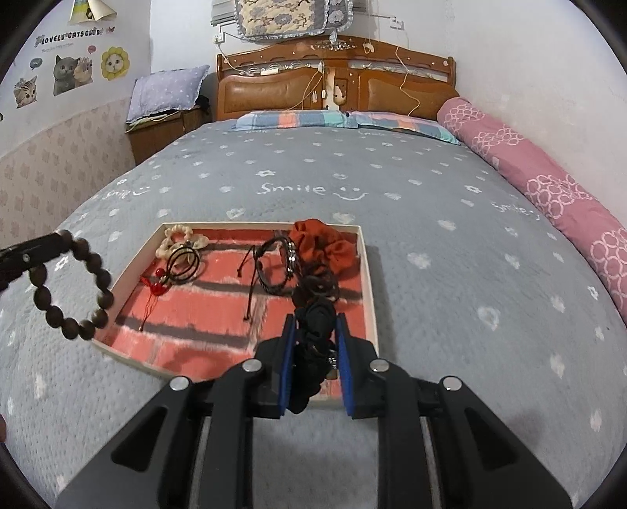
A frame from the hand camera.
How much further from the camera does pixel x=324, y=163 appear to be than pixel x=381, y=322? Answer: approx. 16.3 in
What's the distance to pixel x=446, y=174 from the camera position? Answer: approx. 25.7 in
Estimate how far from the lens pixel x=503, y=193 is. Answer: approx. 23.0 in
What's nearer the camera in this picture, pixel x=463, y=318 or pixel x=250, y=87? Answer: pixel x=463, y=318
Pixel x=128, y=129 — depth? Answer: approx. 49.6 in
How distant is pixel x=128, y=129 from pixel x=463, y=318? Answer: approx. 86.6 in
If you measured straight from pixel x=503, y=193 to pixel x=446, y=174 with a ruler, what would you get? Answer: approx. 8.3 in
